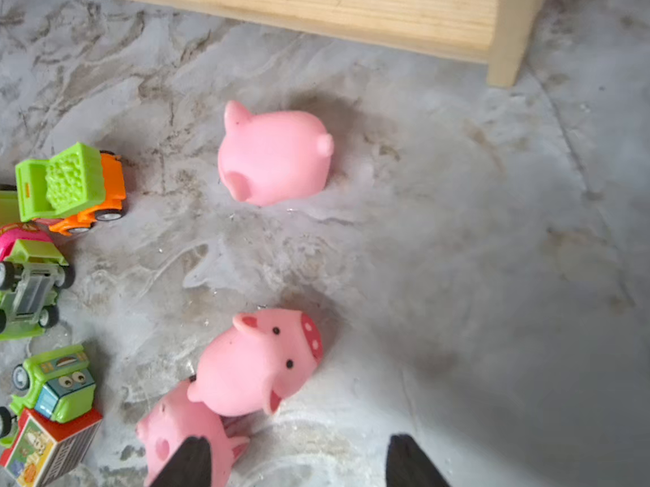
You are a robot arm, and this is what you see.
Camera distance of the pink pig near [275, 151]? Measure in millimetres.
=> About 129 millimetres.
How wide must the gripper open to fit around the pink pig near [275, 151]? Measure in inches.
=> About 1.6 inches.
